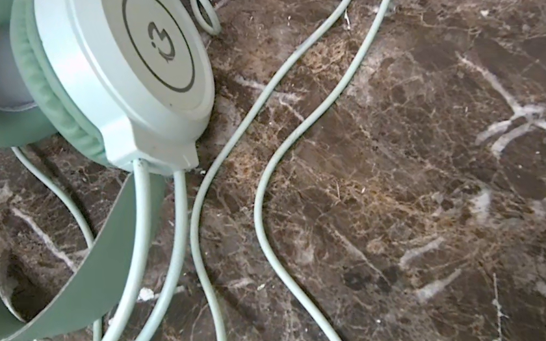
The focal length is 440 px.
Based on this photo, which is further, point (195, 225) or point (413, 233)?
point (195, 225)

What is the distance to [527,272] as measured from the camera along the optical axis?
0.588 feet

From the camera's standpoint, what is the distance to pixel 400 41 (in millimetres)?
239

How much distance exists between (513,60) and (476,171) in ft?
0.19

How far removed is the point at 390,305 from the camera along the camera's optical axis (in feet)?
0.65

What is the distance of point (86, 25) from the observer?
0.20 m

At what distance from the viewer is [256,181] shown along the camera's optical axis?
0.812 feet

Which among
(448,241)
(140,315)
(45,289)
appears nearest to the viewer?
(448,241)

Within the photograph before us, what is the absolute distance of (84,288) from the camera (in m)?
0.22

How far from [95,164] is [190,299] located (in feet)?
0.37

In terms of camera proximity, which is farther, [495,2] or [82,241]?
[82,241]

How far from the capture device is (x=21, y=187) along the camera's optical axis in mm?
317

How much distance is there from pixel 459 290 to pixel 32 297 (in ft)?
0.81

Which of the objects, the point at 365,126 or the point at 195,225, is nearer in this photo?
the point at 365,126

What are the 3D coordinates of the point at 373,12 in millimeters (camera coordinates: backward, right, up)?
(-251, 60, 87)

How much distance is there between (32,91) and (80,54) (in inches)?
1.10

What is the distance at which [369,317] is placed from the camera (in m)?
0.20

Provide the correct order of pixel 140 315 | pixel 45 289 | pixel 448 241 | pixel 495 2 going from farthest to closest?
pixel 45 289
pixel 140 315
pixel 495 2
pixel 448 241

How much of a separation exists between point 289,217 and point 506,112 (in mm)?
121

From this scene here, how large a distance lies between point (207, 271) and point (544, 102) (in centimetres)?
19.0

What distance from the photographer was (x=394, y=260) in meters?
0.20

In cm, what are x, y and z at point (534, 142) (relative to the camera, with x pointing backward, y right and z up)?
(-19.4, 12.5, 1.2)

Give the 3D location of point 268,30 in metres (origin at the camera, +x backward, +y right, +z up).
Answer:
(-0.277, 0.000, 0.082)
